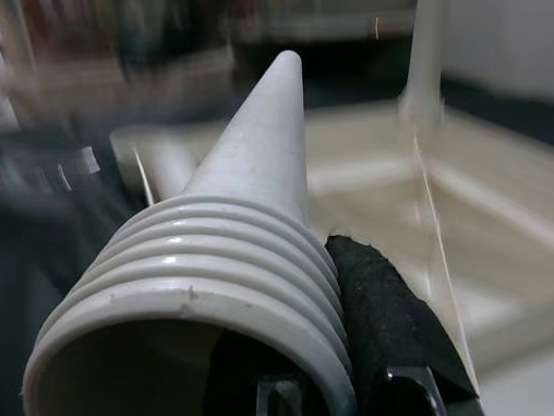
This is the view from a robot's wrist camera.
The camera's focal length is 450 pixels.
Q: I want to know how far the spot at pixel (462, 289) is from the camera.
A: Roughly 275 mm from the viewpoint.
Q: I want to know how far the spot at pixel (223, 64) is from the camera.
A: Roughly 1058 mm from the viewpoint.
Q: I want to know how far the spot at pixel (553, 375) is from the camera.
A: Roughly 216 mm from the viewpoint.
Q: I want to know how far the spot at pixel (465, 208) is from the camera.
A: Roughly 345 mm from the viewpoint.
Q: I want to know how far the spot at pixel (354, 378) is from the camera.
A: Roughly 61 mm from the viewpoint.
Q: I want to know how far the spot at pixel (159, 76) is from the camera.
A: Roughly 1019 mm from the viewpoint.
